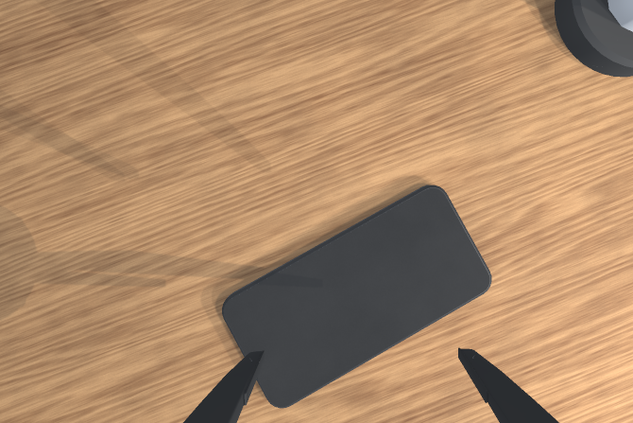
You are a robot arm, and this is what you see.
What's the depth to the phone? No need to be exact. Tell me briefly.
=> The distance from the camera to the phone is 218mm.
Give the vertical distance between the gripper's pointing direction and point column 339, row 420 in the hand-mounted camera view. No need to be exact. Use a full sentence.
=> Looking through the wrist camera, the vertical separation between the gripper's forward line and point column 339, row 420 is 81mm down.
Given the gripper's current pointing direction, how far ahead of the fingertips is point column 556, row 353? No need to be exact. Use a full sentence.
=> To be level with point column 556, row 353, the gripper must still advance 82mm.
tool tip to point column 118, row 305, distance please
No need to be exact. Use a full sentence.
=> The straight-line distance between the gripper tips and point column 118, row 305 is 165mm.
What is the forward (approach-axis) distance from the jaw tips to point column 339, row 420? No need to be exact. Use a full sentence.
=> Along where the gripper points, the separation between its tips and point column 339, row 420 is 75mm.
